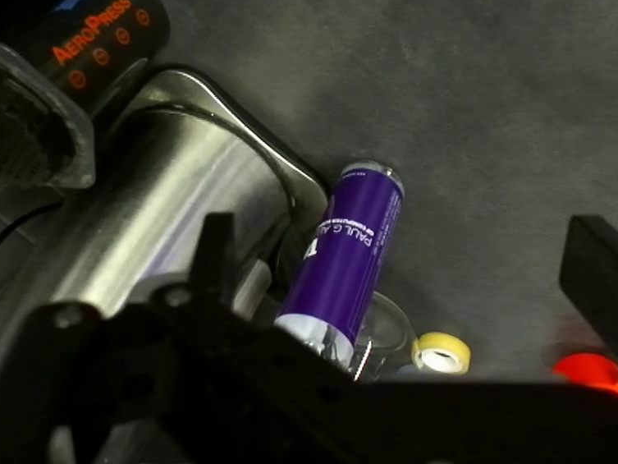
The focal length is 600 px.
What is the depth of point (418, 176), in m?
0.414
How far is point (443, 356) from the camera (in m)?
0.519
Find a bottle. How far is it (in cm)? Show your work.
Position in the image: (348, 245)
Edges: (307, 250), (379, 271)
Apparent size = sqrt((379 - 307)**2 + (271 - 250)**2) = 75 px
Physical size ~ 4.6 cm
Distance from the camera = focal length * physical size / apparent size = 600 * 4.6 / 75 = 36.8 cm
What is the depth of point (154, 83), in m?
0.433
